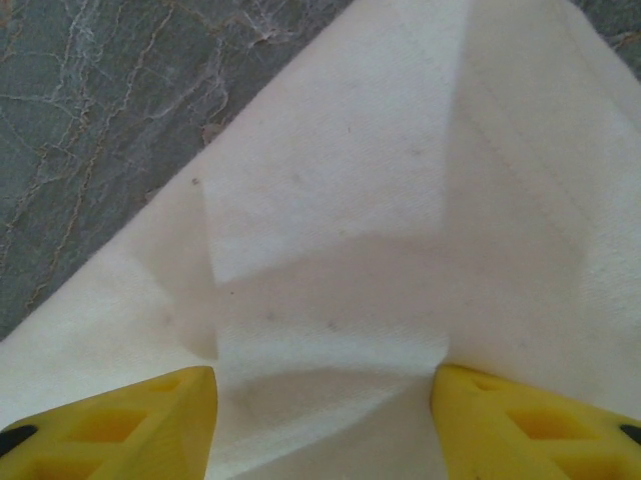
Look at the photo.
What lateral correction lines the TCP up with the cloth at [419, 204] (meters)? 0.021 meters right.
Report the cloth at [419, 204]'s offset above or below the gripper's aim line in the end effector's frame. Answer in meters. 0.040 meters up.
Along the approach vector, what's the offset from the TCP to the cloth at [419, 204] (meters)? 0.015 meters.
